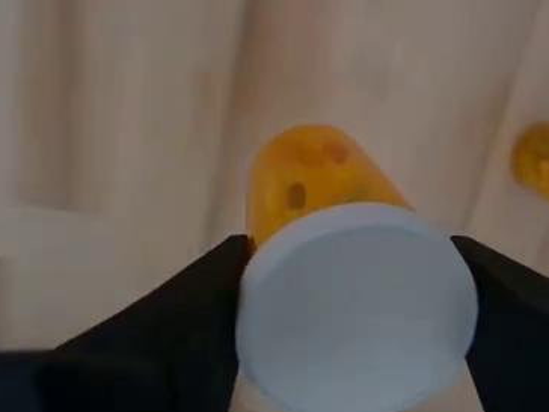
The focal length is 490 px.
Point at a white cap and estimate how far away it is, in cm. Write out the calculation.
Pixel: (359, 311)
Opposite edges: (239, 313), (477, 313)
Size in pixels = 477 - 239 = 238 px
Real size: about 4.3 cm
Distance from the camera = focal length * real size / size in pixels = 490 * 4.3 / 238 = 8.9 cm
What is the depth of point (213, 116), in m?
0.236
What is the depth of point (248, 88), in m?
0.234
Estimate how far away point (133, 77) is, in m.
0.226
